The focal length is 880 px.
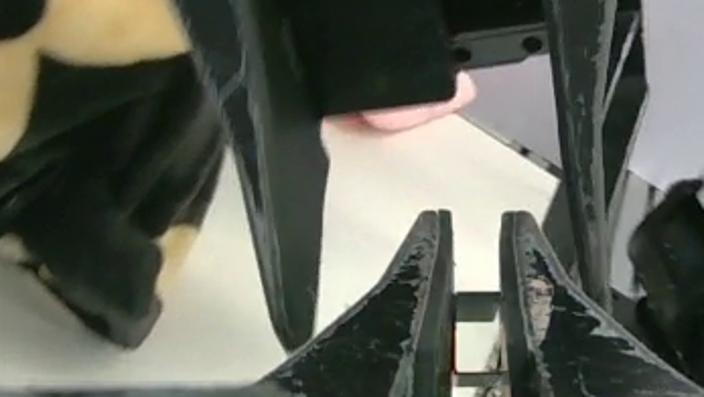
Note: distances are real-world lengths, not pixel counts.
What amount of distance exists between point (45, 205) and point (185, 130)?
0.065 metres

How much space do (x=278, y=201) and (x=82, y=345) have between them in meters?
0.265

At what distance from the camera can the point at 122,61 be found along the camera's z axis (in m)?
0.378

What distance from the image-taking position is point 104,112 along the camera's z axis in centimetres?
38.9

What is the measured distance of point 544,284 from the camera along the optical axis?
106 mm

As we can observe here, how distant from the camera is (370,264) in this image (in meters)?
0.551

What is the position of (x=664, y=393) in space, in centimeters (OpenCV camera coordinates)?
(2.6, 1.7, 7.3)

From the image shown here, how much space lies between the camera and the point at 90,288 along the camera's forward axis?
0.389 meters

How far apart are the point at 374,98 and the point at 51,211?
20.7 cm

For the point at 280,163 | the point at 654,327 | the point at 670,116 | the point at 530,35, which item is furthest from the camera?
the point at 670,116

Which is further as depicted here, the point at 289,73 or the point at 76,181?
the point at 76,181

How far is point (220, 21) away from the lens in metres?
0.192

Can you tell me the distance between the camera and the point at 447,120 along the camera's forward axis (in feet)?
2.384

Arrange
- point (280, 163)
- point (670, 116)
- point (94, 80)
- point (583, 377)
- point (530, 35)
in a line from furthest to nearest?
point (670, 116)
point (94, 80)
point (530, 35)
point (280, 163)
point (583, 377)

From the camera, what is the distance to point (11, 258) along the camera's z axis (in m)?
0.423

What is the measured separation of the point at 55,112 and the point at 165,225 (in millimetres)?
69

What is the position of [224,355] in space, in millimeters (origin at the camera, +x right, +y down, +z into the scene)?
(-61, 76, 455)

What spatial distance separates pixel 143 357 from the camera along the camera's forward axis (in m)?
0.435

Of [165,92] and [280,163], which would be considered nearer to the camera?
[280,163]

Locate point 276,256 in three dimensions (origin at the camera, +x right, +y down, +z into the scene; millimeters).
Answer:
(-15, 12, 189)

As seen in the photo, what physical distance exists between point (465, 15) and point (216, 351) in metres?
0.275

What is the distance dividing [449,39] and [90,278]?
0.727 ft

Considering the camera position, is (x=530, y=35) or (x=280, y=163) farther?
(x=530, y=35)
